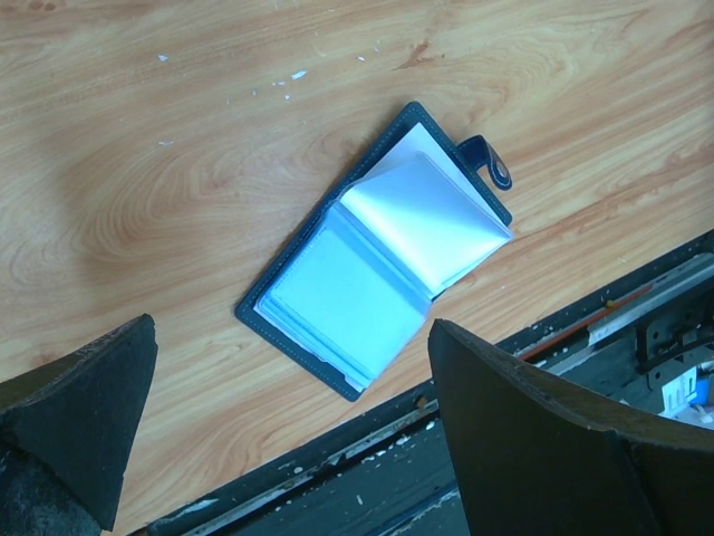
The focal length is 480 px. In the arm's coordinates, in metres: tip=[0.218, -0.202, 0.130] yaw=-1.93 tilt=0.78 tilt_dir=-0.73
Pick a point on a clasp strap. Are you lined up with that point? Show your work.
Clasp strap: pixel (476, 151)
Spot straight below the gripper: (217, 266)
Gap right in the picture ≈ 0.152 m
Gap up in the picture ≈ 0.065 m
Picture right, in the arm's axes = (cos(yaw), sin(yaw)) = (cos(-1.93), sin(-1.93)) = (-0.352, -0.936)
Picture up, in the arm's axes = (-sin(yaw), cos(yaw)) = (0.936, -0.352)
Move = gap right * picture right + gap up * picture up = 0.152 * (-0.352, -0.936) + 0.065 * (0.936, -0.352) = (0.007, -0.165) m
Target = tip + move = (0.218, -0.202) + (0.007, -0.165) = (0.225, -0.367) m
Distance to move = sqrt(0.007^2 + (-0.165)^2) = 0.165 m
Lined up (within 0.02 m)? 0.165 >= 0.02, so no
